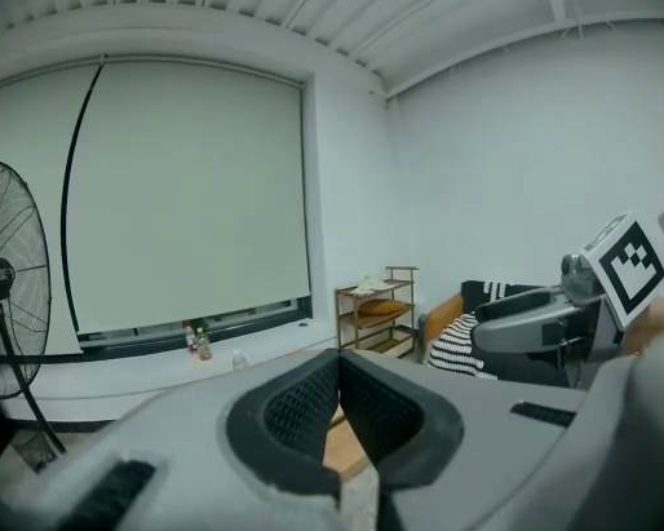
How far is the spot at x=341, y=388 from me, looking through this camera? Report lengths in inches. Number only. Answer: 4.0
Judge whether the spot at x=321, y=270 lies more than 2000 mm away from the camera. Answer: Nope
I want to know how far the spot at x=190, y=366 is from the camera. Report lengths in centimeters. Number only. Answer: 99.8
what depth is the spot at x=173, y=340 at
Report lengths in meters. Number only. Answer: 1.186
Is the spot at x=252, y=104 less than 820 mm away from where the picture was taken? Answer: Nope
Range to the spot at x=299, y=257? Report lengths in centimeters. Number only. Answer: 161.3
